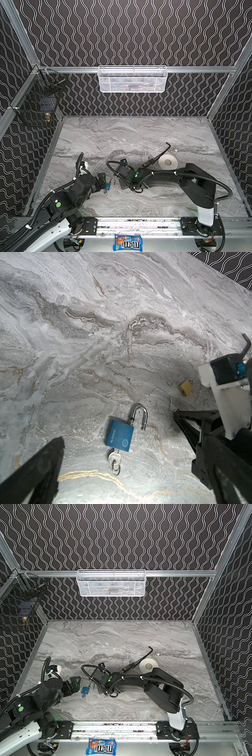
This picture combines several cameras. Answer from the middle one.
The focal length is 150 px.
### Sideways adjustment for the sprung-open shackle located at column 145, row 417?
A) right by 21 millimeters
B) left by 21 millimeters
A)

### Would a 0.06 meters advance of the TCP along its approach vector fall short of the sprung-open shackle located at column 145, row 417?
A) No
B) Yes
B)

